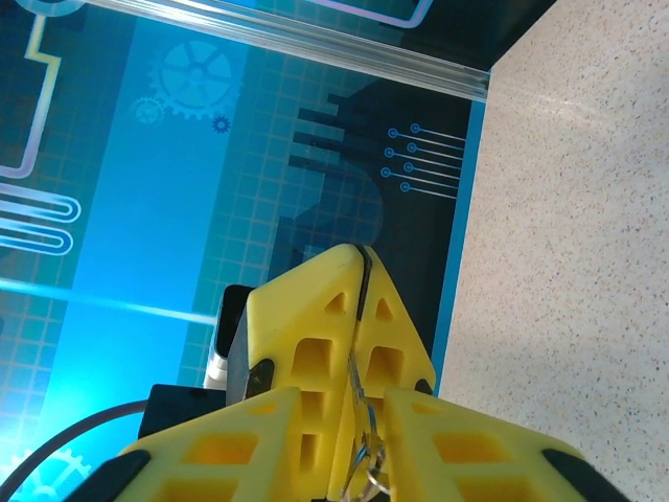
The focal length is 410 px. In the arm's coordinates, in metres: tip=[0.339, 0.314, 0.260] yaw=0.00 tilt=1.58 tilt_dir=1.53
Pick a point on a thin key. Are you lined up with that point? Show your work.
Thin key: pixel (354, 374)
Spot straight below the gripper: (342, 407)
Error right in the image ~ 0.001 m
Error up in the image ~ 0.011 m
Image right, in the arm's axes = (cos(yaw), sin(yaw)) = (cos(0.00), sin(0.00)) = (1.000, 0.000)
Image up, in the arm's axes = (-sin(yaw), cos(yaw)) = (0.000, 1.000)
Move = error right * image right + error up * image up = 0.001 * (1.000, 0.000) + 0.011 * (0.000, 1.000) = (0.001, 0.011) m
Goal = tip + move = (0.339, 0.314) + (0.001, 0.011) = (0.340, 0.325) m
Length of the move = sqrt(0.001**2 + 0.011**2) = 0.011 m
Lined up (within 0.02 m)? 0.011 < 0.02, so yes
